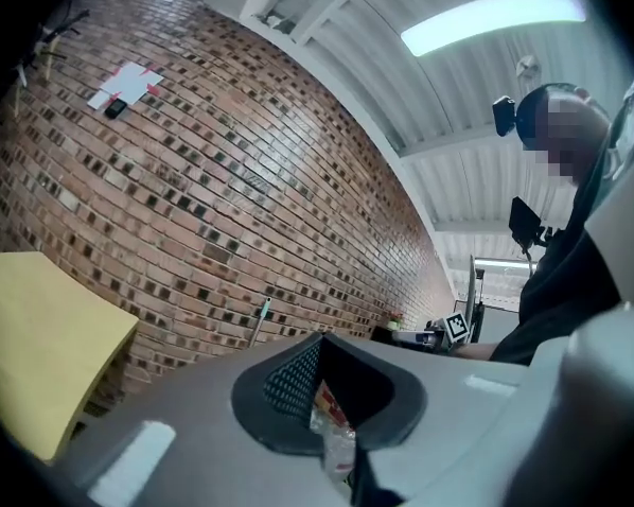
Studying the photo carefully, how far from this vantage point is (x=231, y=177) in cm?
61.8

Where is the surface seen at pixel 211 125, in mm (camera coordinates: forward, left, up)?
(529, 475, 571)

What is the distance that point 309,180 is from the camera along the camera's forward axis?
847mm

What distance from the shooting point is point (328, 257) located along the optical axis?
0.95 m

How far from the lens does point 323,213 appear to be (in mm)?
919

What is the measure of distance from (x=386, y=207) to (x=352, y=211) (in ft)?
1.53

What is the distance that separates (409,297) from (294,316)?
5.106 ft

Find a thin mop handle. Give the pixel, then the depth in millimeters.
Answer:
(263, 311), 712 millimeters

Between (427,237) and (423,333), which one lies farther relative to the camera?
(427,237)

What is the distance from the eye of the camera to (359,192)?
109.9cm

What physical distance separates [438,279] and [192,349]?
3.52 m

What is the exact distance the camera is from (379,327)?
4.211 feet

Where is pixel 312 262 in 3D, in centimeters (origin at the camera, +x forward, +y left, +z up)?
(88.9, 2.7, -5.0)

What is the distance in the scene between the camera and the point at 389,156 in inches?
53.00

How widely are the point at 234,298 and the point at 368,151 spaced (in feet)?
4.59

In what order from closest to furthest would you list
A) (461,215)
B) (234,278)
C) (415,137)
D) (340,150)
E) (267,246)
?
(234,278) < (267,246) < (340,150) < (415,137) < (461,215)

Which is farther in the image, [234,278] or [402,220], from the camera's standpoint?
[402,220]

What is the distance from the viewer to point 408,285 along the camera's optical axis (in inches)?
66.66
